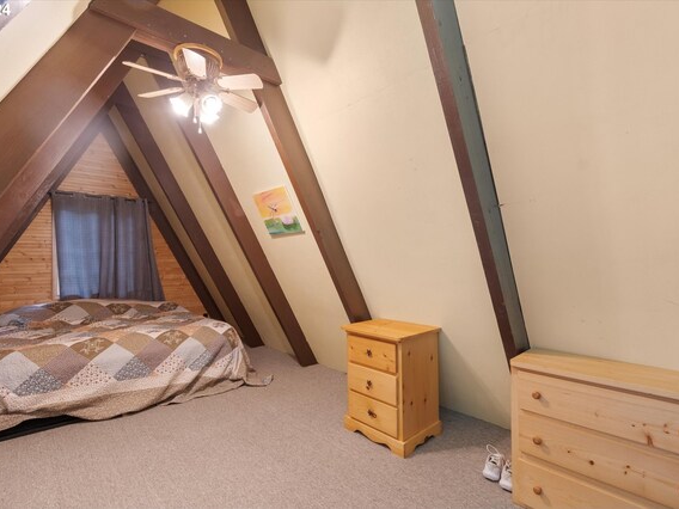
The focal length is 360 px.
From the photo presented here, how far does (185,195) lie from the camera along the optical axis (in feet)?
12.4

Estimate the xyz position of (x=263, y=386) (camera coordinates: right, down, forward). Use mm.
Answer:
(-647, 1126, 3066)

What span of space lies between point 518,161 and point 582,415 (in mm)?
1025

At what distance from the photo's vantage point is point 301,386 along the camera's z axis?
9.95 ft

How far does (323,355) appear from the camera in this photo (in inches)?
138

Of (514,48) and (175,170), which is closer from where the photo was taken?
(514,48)

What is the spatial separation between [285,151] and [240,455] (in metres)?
1.76

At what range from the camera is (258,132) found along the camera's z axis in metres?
2.38

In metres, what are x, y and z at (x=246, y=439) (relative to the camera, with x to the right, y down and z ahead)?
(-0.56, 1.12, 2.19)

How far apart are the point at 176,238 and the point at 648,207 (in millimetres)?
4927

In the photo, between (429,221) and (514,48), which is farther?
(429,221)

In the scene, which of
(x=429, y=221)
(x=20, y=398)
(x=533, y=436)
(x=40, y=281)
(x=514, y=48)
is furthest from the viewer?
(x=40, y=281)

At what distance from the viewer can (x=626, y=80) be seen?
1147 mm

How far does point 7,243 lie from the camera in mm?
3590

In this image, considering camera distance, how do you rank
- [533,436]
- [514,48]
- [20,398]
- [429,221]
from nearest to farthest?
[514,48] < [533,436] < [429,221] < [20,398]

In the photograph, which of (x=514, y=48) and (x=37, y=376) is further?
(x=37, y=376)

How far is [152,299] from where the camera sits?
462 centimetres

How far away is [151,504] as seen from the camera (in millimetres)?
1625

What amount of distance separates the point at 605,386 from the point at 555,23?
1.29 m

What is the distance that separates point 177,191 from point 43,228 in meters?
1.92

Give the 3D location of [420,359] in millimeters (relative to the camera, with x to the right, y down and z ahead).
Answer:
(471, 611, 2103)

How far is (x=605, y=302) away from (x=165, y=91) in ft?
7.42

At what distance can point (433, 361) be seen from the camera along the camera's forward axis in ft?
7.22
